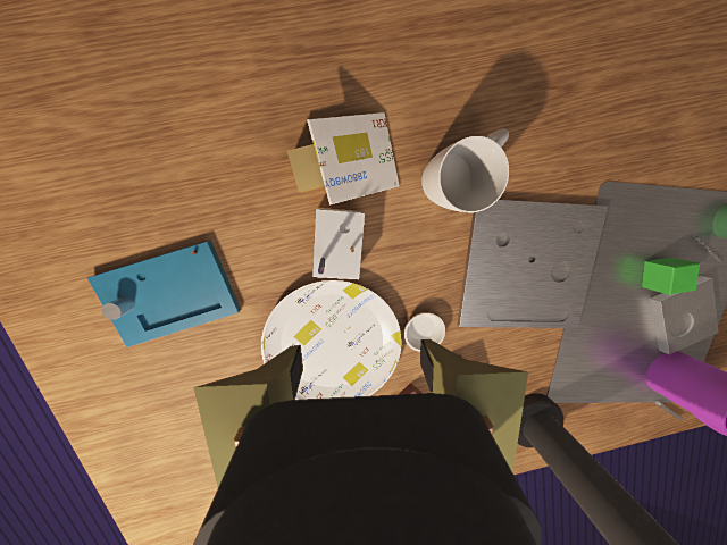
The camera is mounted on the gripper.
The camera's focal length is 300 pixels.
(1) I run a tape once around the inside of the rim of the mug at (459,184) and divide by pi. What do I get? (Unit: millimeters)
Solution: 73
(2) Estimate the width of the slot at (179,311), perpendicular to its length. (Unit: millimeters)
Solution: 23
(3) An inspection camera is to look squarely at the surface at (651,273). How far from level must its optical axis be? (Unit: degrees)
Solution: 0
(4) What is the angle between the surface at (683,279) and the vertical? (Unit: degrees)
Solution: 90
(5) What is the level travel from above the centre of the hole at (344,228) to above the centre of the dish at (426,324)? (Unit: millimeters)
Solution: 187
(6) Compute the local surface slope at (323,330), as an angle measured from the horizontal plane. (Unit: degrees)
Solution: 0
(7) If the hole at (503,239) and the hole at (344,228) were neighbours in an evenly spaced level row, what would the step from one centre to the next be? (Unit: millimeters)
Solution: 217
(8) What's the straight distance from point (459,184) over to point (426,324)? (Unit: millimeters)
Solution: 198
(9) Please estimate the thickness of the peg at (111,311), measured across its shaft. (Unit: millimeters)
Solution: 21
